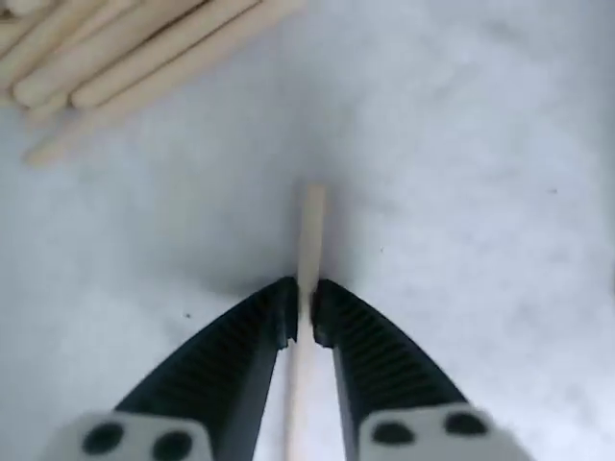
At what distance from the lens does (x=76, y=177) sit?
13.4 centimetres

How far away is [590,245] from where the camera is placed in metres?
0.14

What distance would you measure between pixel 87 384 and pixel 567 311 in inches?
6.49

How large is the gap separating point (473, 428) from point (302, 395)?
3.44 inches

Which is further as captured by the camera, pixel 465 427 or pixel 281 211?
pixel 281 211

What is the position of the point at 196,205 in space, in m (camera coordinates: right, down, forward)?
(-0.033, -0.006, 0.138)

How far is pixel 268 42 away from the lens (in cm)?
12.7

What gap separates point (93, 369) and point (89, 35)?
106 millimetres

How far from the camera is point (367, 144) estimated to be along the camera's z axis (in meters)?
0.13

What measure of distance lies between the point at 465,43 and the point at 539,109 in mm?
30

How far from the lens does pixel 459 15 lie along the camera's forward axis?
12.4cm

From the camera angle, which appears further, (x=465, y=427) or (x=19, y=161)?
(x=19, y=161)

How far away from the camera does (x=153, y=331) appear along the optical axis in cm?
14.7

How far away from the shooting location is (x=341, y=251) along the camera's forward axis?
142 millimetres

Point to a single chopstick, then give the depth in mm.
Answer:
[309,240], 139 mm

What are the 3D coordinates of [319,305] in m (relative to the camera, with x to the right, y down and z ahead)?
(0.005, 0.024, 0.126)

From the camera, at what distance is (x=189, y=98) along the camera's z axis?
0.13 m
